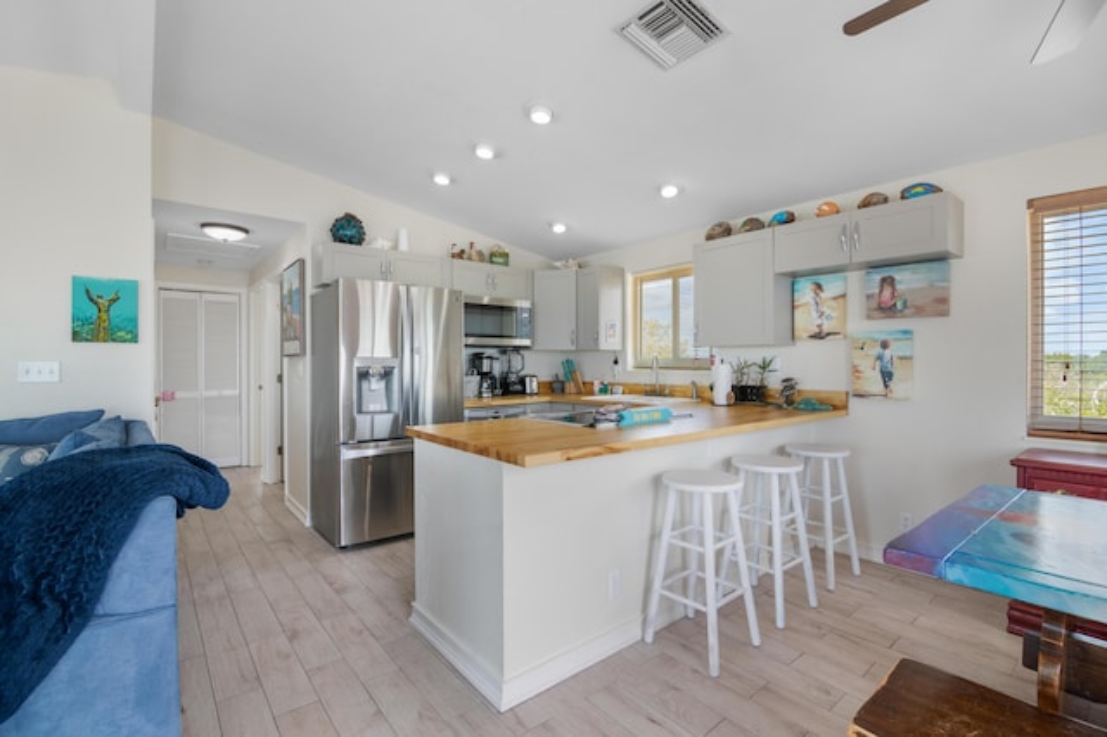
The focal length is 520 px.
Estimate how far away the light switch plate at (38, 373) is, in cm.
276.4
